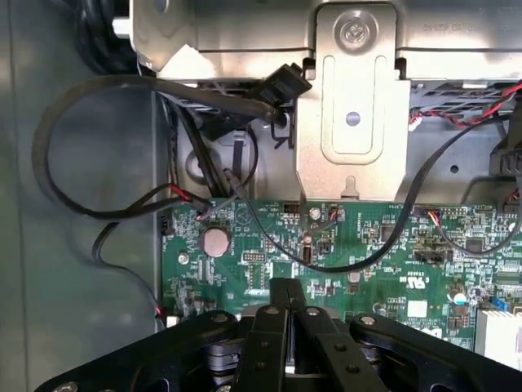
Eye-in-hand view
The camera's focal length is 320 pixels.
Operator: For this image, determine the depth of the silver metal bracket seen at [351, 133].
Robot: about 0.142 meters
